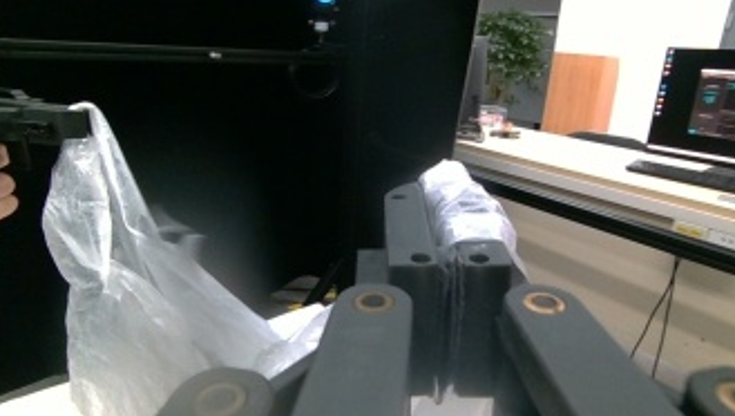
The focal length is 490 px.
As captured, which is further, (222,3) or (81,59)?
(222,3)

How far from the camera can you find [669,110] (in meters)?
1.608

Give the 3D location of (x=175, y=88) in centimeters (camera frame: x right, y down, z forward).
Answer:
(-53.4, -33.4, 136.1)

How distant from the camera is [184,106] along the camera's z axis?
1395 millimetres

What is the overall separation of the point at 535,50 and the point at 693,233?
346.8 cm

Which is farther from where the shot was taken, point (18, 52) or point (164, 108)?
point (164, 108)

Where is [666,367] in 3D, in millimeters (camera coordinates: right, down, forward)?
(895, 478, 1423)

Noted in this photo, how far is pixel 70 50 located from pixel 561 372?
1.365m

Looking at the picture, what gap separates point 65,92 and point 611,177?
4.867 feet

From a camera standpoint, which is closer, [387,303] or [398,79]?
[387,303]

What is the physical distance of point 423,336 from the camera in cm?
8.2

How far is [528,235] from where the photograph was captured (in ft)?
5.520

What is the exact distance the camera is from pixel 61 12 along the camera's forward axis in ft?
3.734

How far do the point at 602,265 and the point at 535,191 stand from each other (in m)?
0.435

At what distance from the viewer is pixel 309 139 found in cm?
176.0

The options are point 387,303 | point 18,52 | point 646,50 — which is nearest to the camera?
point 387,303

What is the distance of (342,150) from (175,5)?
654 mm

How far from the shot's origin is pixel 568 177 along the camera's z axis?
1.449m

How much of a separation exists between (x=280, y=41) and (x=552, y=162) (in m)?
0.981

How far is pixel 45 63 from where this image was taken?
1.132 m

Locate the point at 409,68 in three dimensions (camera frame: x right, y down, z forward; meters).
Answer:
(0.130, -0.425, 1.462)

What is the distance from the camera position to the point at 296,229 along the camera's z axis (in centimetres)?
179.9

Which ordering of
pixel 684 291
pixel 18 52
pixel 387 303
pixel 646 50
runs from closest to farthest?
1. pixel 387 303
2. pixel 18 52
3. pixel 684 291
4. pixel 646 50
